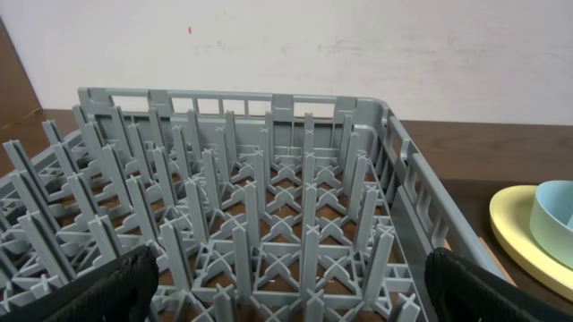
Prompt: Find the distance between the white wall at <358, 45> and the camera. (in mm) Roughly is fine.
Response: 534mm

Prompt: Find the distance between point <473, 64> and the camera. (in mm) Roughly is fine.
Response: 548mm

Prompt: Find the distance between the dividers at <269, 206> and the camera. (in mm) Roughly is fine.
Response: 346mm

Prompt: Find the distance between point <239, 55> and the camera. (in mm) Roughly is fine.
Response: 553mm

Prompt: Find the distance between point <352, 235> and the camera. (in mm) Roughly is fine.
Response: 317mm

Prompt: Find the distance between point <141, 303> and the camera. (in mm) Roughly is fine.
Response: 92mm

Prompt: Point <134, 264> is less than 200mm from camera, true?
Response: Yes

